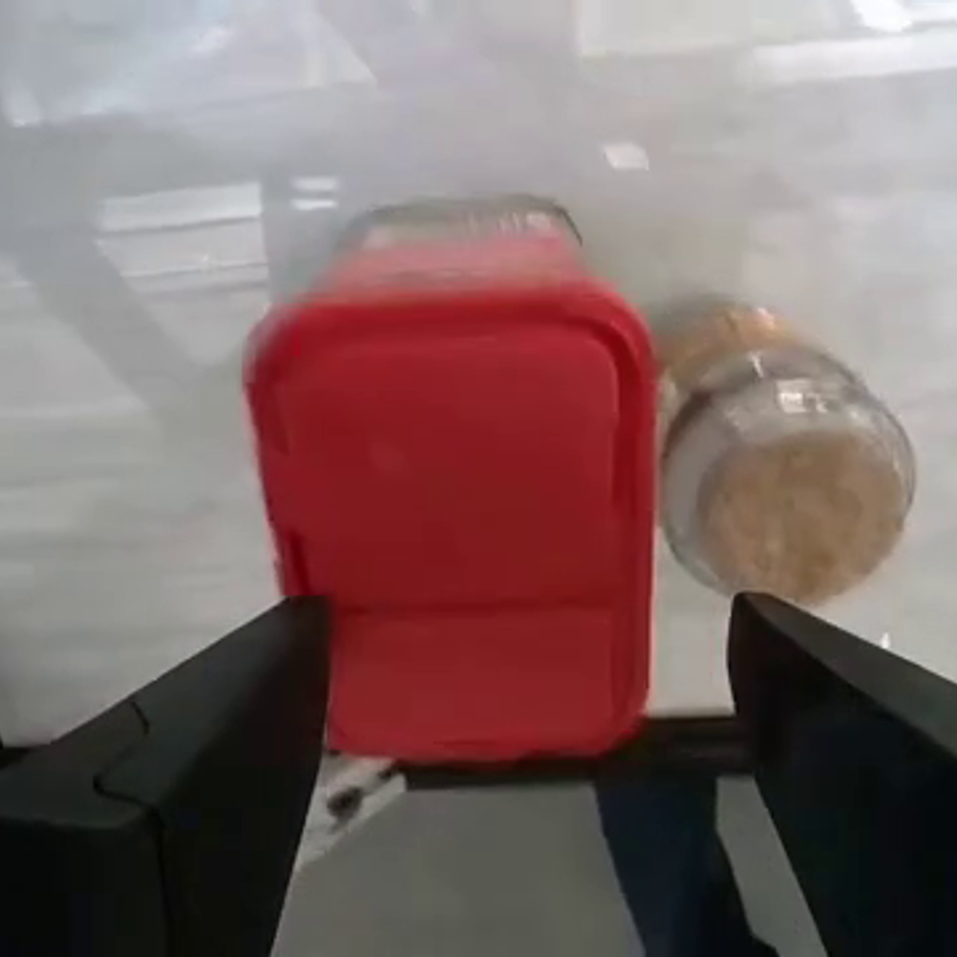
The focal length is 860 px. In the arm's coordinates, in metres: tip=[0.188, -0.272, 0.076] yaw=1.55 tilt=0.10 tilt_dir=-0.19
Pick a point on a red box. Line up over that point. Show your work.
Red box: pixel (455, 506)
Going straight down, the gripper lands at: (539, 636)
Gap right in the picture ≈ -0.010 m
Gap up in the picture ≈ 0.020 m
Picture right, in the arm's axes = (cos(yaw), sin(yaw)) = (cos(1.55), sin(1.55)) = (0.021, 1.000)
Picture up, in the arm's axes = (-sin(yaw), cos(yaw)) = (-1.000, 0.021)
Move = gap right × picture right + gap up × picture up = -0.010 × (0.021, 1.000) + 0.020 × (-1.000, 0.021) = (-0.020, -0.010) m
Target = tip + move = (0.188, -0.272) + (-0.020, -0.010) = (0.168, -0.282) m
Length of the move = √((-0.020)² + (-0.010)²) = 0.022 m
Lined up before moving (within 0.02 m)? 0.022 ≥ 0.02, so no
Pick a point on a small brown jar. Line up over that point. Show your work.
Small brown jar: pixel (780, 474)
Going straight down, the gripper lands at: (539, 636)
Gap right in the picture ≈ 0.037 m
Gap up in the picture ≈ 0.012 m
Picture right, in the arm's axes = (cos(yaw), sin(yaw)) = (cos(1.55), sin(1.55)) = (0.021, 1.000)
Picture up, in the arm's axes = (-sin(yaw), cos(yaw)) = (-1.000, 0.021)
Move = gap right × picture right + gap up × picture up = 0.037 × (0.021, 1.000) + 0.012 × (-1.000, 0.021) = (-0.011, 0.037) m
Target = tip + move = (0.188, -0.272) + (-0.011, 0.037) = (0.177, -0.235) m
Length of the move = √((-0.011)² + 0.037²) = 0.039 m
Lined up before moving (within 0.02 m)? 0.039 ≥ 0.02, so no
